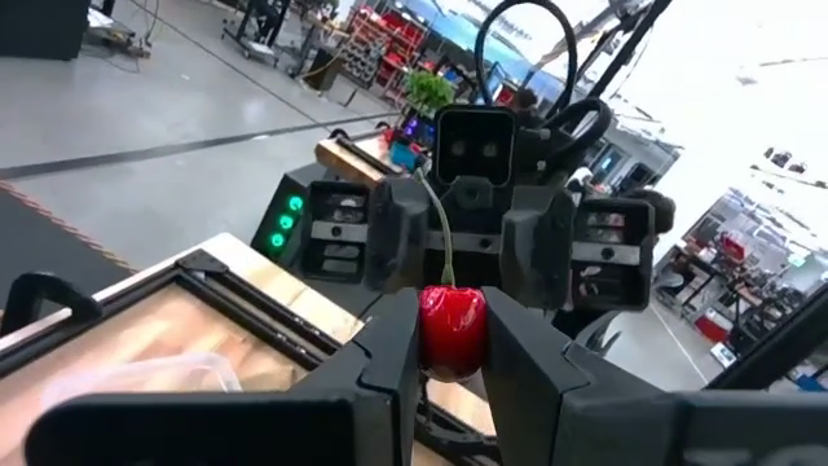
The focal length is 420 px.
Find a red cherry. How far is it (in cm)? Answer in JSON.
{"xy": [453, 306], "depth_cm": 9.6}
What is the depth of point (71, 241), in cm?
167.4
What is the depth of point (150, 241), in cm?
192.9
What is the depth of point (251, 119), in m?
3.906
